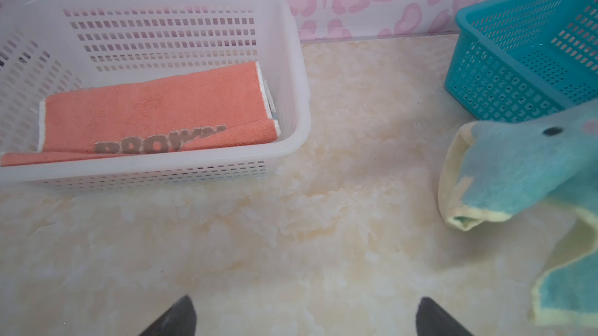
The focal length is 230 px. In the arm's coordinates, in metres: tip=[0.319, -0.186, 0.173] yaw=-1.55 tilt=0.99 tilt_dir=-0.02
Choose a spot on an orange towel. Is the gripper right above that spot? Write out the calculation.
Orange towel: pixel (152, 116)
Where the gripper would land: (291, 318)
Offset right in the image ≈ -0.173 m
Offset up in the image ≈ 0.202 m
Image right, in the arm's axes = (cos(yaw), sin(yaw)) = (cos(-1.55), sin(-1.55)) = (0.021, -1.000)
Image up, in the arm's axes = (-sin(yaw), cos(yaw)) = (1.000, 0.021)
Move = offset right × image right + offset up × image up = -0.173 × (0.021, -1.000) + 0.202 × (1.000, 0.021) = (0.198, 0.177) m
New position = tip + move = (0.319, -0.186) + (0.198, 0.177) = (0.517, -0.009) m
Distance to move = √(0.198² + 0.177²) = 0.266 m
Lined up (within 0.02 m)? 0.266 ≥ 0.02, so no
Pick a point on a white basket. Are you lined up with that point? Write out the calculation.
White basket: pixel (160, 26)
Where the gripper would land: (291, 318)
Offset right in the image ≈ -0.190 m
Offset up in the image ≈ 0.334 m
Image right, in the arm's axes = (cos(yaw), sin(yaw)) = (cos(-1.55), sin(-1.55)) = (0.021, -1.000)
Image up, in the arm's axes = (-sin(yaw), cos(yaw)) = (1.000, 0.021)
Move = offset right × image right + offset up × image up = -0.190 × (0.021, -1.000) + 0.334 × (1.000, 0.021) = (0.330, 0.197) m
New position = tip + move = (0.319, -0.186) + (0.330, 0.197) = (0.649, 0.011) m
Distance to move = √(0.330² + 0.197²) = 0.384 m
Lined up (within 0.02 m)? 0.384 ≥ 0.02, so no
